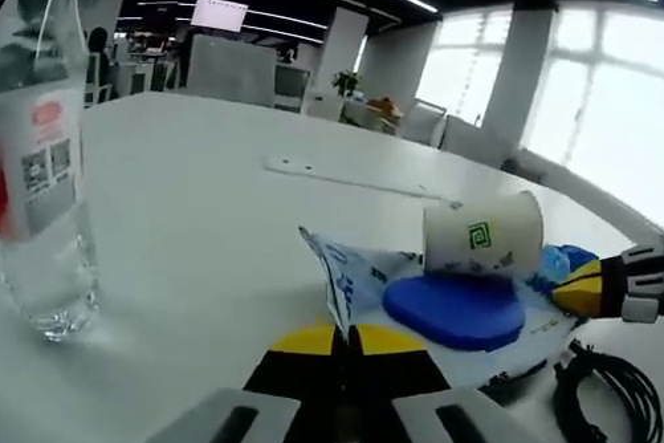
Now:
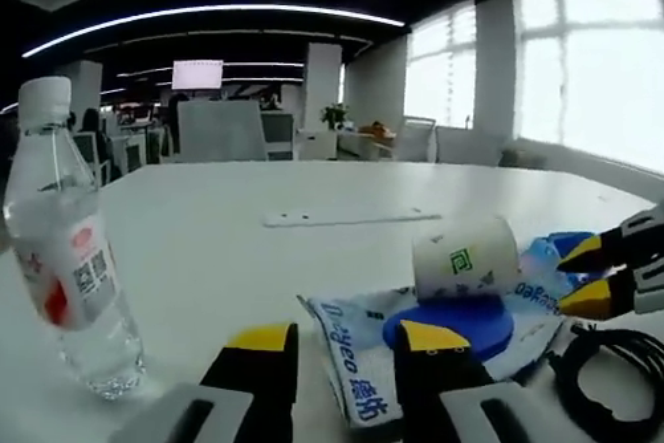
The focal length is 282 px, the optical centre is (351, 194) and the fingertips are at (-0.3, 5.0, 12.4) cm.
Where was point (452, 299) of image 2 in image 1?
[462, 275]
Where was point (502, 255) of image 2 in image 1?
[527, 237]
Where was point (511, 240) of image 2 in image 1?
[539, 224]
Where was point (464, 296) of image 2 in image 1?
[476, 275]
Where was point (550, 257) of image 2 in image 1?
[558, 269]
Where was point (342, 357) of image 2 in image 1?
[346, 308]
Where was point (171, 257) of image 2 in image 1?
[155, 182]
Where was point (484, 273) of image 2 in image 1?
[503, 254]
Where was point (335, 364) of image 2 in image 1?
[339, 313]
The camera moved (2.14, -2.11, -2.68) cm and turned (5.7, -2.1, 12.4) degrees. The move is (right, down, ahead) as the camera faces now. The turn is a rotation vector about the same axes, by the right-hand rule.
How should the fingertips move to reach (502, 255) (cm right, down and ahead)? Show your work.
In image 1: (527, 237)
Lens distortion: too large to triangulate
Depth by eye ~ 18.9 cm
Right of the camera ~ 11.5 cm
Down from the camera ~ 4.6 cm
Offset = (right, down, depth) - fingertips = (11.5, 4.6, 18.9) - (-0.3, 5.0, 12.4) = (11.8, -0.4, 6.5) cm
Between the fingers? no
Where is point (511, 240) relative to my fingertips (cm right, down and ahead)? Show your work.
In image 1: (539, 224)
Lens distortion: too large to triangulate
Depth by eye ~ 19.0 cm
Right of the camera ~ 12.3 cm
Down from the camera ~ 3.6 cm
Offset = (right, down, depth) - fingertips = (12.3, 3.6, 19.0) - (-0.3, 5.0, 12.4) = (12.6, -1.4, 6.6) cm
Between the fingers? no
